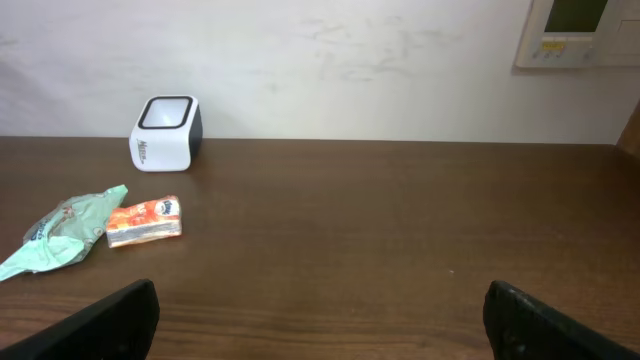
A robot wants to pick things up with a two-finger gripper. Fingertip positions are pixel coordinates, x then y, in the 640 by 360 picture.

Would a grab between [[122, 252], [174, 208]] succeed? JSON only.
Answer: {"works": true}

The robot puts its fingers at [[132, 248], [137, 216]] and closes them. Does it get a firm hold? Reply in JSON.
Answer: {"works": true}

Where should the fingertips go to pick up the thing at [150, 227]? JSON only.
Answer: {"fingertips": [[105, 238], [188, 219]]}

